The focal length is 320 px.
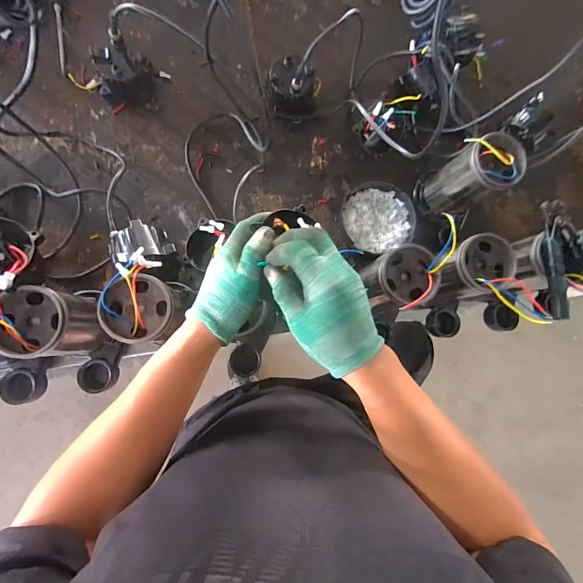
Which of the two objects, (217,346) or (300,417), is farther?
(300,417)

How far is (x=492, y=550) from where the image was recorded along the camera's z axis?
29.3cm

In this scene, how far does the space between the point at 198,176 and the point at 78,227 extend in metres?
0.234

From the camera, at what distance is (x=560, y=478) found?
1513mm

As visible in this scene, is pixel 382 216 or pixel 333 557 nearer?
pixel 333 557

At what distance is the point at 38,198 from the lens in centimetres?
58.0

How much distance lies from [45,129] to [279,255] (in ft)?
1.917

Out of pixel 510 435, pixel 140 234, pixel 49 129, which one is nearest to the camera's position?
pixel 140 234

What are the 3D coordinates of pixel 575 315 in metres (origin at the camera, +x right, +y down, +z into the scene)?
(1.347, 0.114, 1.539)

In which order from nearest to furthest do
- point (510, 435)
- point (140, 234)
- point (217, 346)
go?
point (217, 346)
point (140, 234)
point (510, 435)

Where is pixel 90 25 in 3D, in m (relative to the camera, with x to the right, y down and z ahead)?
(-0.393, -0.519, 0.635)

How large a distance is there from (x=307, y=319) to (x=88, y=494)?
0.250 metres

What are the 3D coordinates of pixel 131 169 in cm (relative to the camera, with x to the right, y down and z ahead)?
(-30.5, -23.1, 61.7)

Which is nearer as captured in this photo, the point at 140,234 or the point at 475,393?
the point at 140,234

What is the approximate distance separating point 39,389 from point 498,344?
5.200ft

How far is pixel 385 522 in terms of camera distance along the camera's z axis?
0.788 ft

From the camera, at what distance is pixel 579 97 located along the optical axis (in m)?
0.753

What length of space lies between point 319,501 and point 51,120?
0.757 meters

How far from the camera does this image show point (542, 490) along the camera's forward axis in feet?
5.042

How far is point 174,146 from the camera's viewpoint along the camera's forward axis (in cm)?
63.2

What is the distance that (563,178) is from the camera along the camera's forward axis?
73.7cm

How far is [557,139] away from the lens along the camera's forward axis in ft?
2.183

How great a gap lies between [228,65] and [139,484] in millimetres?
733
